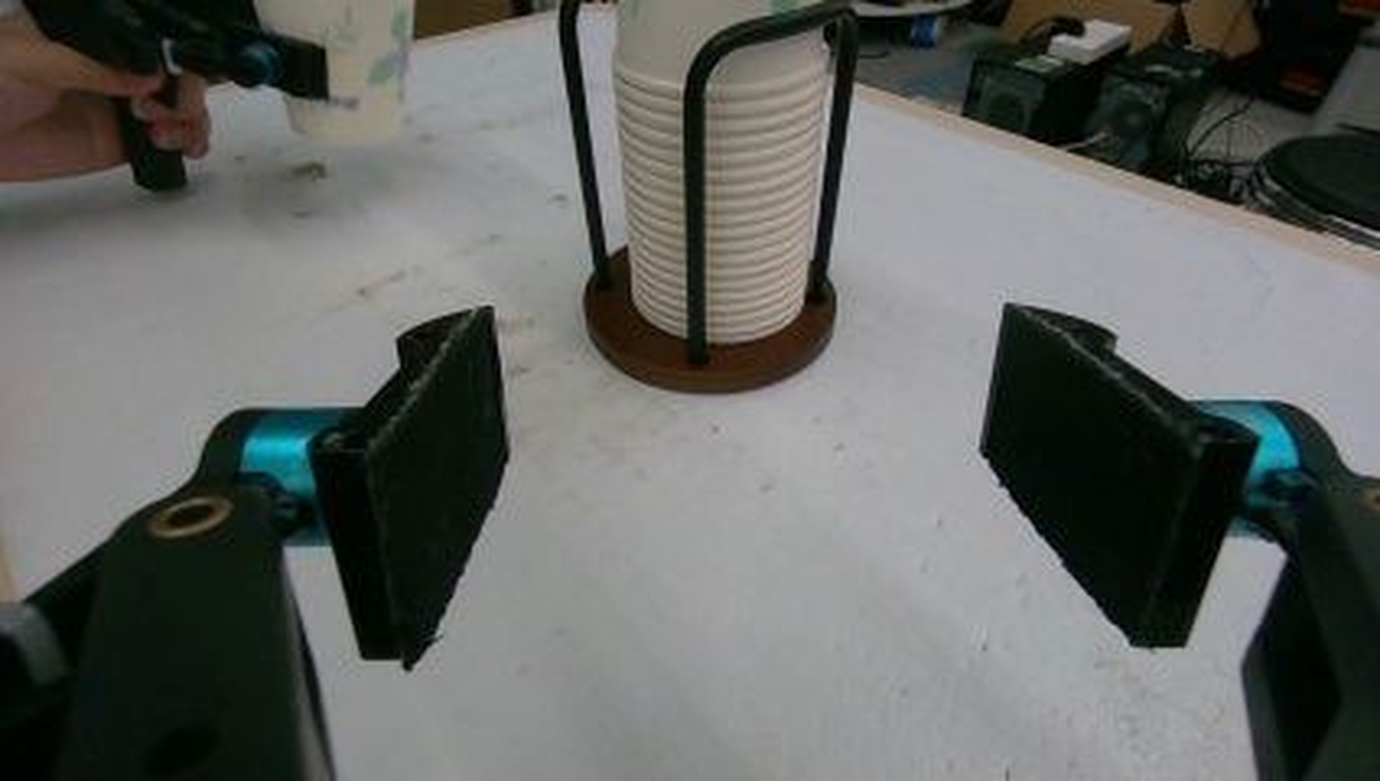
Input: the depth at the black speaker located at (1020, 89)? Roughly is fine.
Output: Approx. 1446 mm
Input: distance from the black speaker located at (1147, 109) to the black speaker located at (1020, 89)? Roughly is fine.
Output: Approx. 263 mm
